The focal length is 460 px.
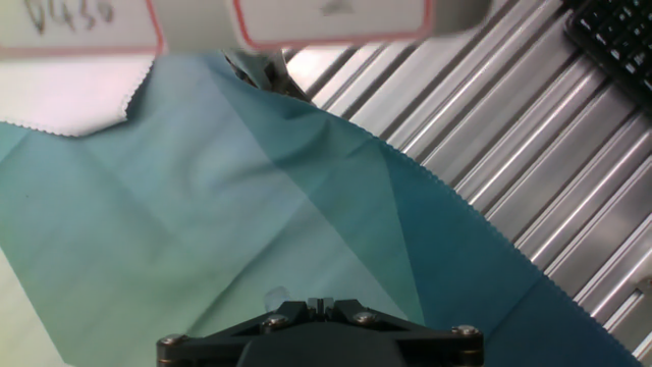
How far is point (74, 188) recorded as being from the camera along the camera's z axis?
0.428 m

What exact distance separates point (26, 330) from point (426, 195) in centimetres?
39.2

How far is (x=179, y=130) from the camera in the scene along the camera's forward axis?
43.1 centimetres

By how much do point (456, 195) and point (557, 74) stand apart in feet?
0.503

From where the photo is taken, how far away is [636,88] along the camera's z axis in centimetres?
43.2

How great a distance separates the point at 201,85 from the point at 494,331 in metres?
0.362

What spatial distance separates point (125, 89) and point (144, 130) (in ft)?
0.133

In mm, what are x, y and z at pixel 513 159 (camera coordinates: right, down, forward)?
(178, -19, 443)

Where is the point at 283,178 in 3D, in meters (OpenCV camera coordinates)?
(-0.043, 0.000, 0.432)

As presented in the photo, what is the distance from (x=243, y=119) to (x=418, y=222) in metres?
0.191

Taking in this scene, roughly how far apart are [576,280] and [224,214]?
0.342m

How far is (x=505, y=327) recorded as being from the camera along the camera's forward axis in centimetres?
44.1

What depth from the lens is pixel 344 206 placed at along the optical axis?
43.5 centimetres

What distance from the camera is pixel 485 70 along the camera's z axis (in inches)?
17.43

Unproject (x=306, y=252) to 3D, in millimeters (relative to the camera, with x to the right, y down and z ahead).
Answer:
(-22, 69, 434)

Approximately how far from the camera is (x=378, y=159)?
1.405 ft

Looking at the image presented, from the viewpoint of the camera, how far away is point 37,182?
42.7 cm

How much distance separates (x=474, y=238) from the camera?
0.439 meters
